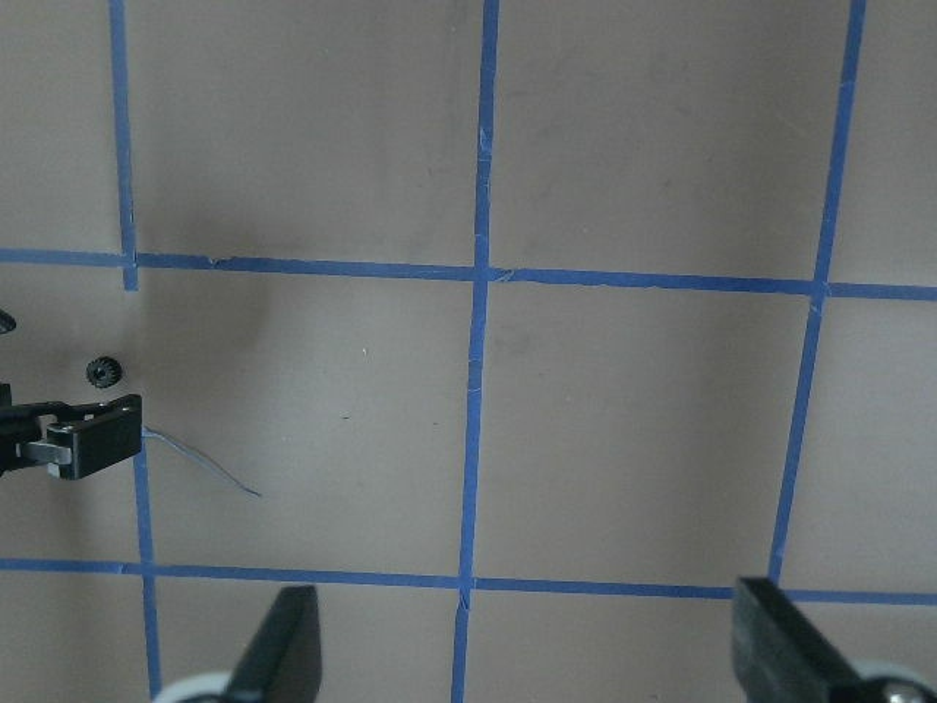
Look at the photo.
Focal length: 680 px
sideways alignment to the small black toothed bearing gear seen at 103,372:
10.9 inches to the left
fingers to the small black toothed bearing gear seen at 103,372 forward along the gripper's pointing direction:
13.0 inches
